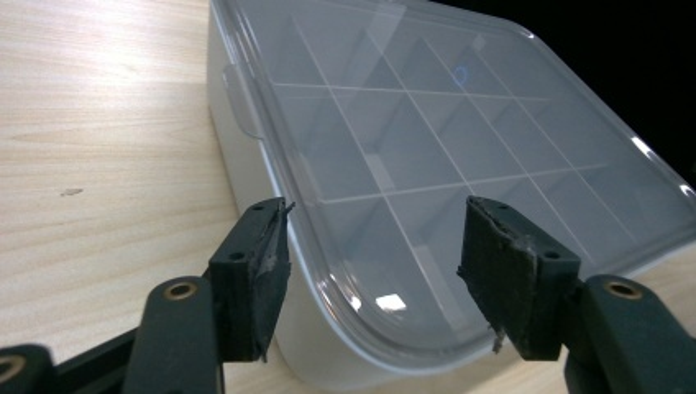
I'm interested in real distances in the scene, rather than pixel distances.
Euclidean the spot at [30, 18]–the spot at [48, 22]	9 mm
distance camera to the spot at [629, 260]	209 mm
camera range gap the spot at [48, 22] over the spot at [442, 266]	85 mm
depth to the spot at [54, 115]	198 mm
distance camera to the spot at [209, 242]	192 mm
